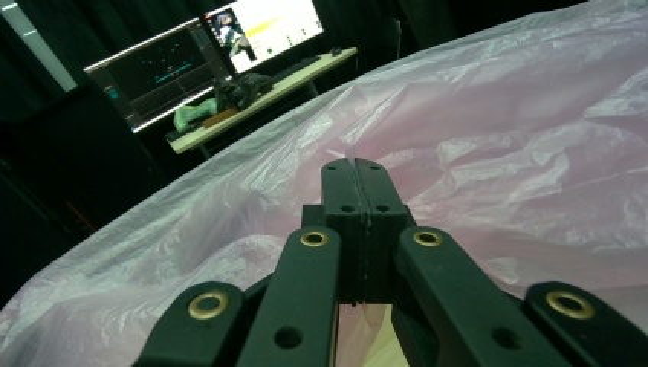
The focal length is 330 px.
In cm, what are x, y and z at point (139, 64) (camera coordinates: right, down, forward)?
(-87.5, -56.5, 157.5)

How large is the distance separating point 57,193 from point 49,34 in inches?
29.58

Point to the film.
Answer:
[356, 136]

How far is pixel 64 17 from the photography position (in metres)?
1.566

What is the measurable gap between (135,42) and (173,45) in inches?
7.93

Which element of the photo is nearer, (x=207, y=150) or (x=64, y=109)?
(x=64, y=109)

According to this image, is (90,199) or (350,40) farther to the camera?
(350,40)

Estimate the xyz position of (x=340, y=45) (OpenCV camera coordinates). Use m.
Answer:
(0.110, -0.860, 2.063)

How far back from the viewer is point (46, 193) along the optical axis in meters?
1.548

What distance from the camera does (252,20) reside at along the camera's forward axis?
1.782 m

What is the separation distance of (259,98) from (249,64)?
0.393m

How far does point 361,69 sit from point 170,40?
45.68 inches

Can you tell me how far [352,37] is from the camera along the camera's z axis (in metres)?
2.091

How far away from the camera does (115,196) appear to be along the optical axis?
1.537 m

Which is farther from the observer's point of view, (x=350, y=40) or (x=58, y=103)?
(x=350, y=40)

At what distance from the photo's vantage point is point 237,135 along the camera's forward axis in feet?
6.258

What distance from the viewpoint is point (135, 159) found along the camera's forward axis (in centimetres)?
140.6

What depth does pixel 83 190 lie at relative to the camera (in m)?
1.540
